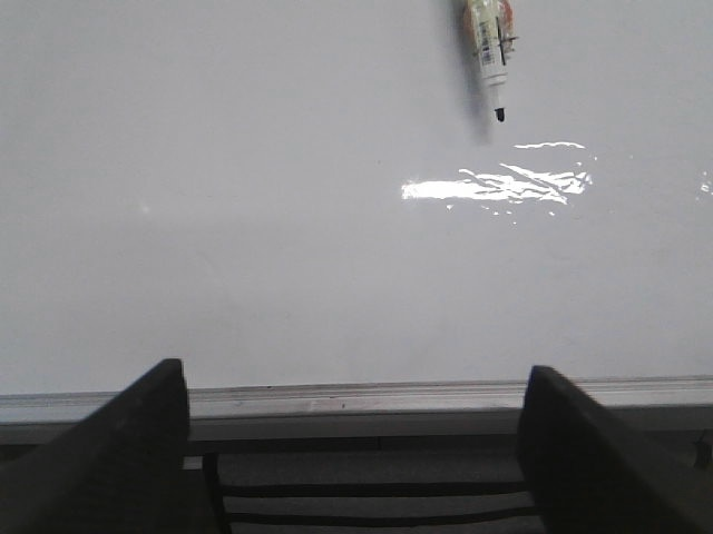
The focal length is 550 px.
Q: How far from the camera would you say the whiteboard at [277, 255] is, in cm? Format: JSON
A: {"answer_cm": 34.8}
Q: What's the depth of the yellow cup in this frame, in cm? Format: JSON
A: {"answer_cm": null}
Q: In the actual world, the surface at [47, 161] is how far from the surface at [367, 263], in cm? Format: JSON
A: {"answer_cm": 20.8}
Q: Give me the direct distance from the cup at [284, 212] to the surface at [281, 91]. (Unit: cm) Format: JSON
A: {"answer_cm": null}
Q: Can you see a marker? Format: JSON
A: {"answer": true}
